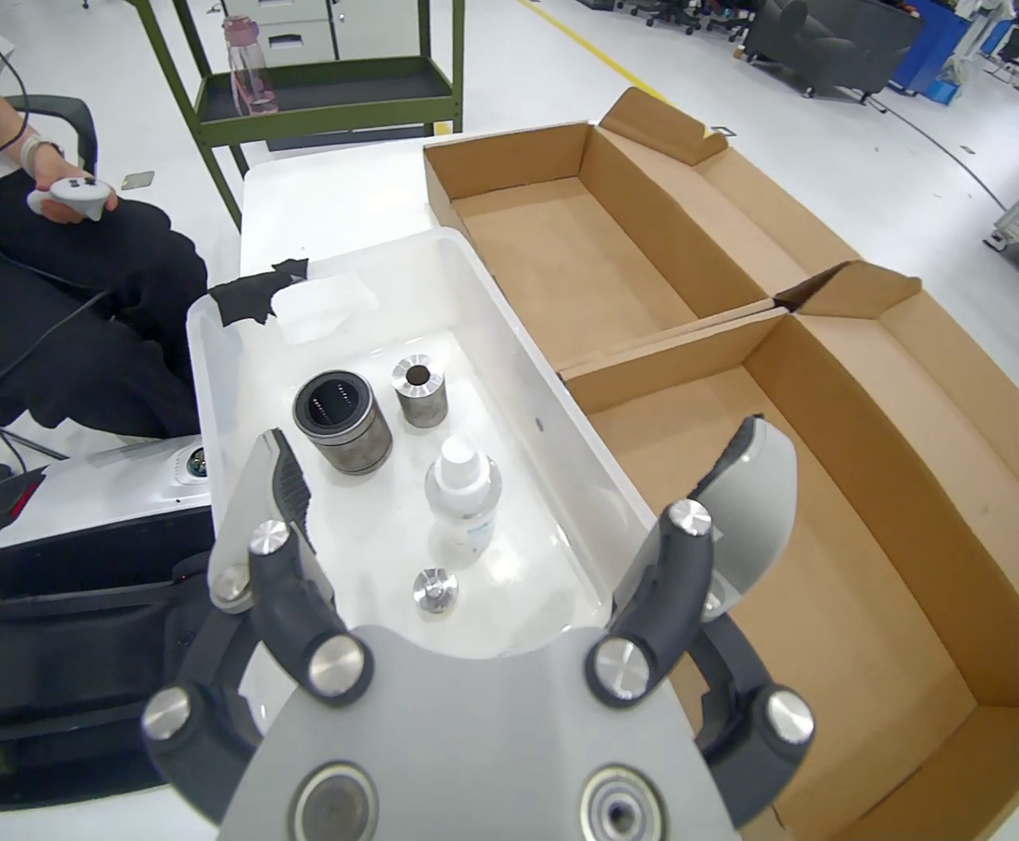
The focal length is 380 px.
From one end to the other, the dark cylindrical bearing is roughly 7.8 cm.
The true width of the little round metal cap is 2.5 cm.
In this image, the depth of the small white plastic bottle is roughly 17.1 cm.
The width across the dark cylindrical bearing works out to 4.6 cm.
The range from the camera to the little round metal cap is 20.9 cm.
The little round metal cap at (x=435, y=590) and the small white plastic bottle at (x=465, y=494) sit about 7.6 cm from each other.
